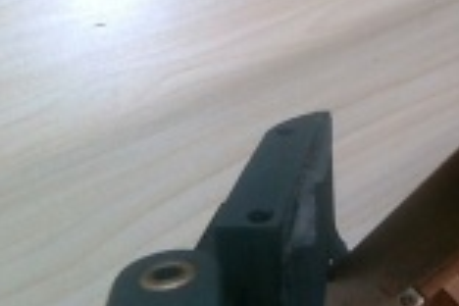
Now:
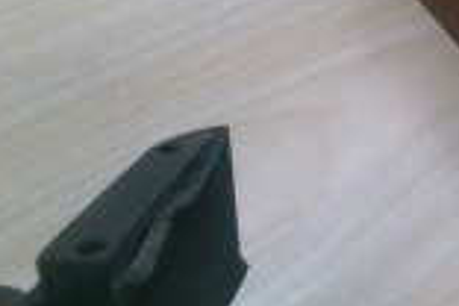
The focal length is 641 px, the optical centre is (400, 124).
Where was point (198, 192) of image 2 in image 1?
on the gripper
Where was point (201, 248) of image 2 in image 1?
on the gripper
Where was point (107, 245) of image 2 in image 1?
on the gripper
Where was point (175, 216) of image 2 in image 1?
on the gripper
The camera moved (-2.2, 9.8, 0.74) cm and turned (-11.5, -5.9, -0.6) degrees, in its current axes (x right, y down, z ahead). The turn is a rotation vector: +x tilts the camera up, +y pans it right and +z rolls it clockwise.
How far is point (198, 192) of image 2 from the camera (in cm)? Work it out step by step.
Same point in image 1: it moves with the camera, so can't triangulate
Estimated depth ~ 8.0 cm
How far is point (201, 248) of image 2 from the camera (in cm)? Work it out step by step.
Same point in image 1: it moves with the camera, so can't triangulate
Estimated depth ~ 8.2 cm
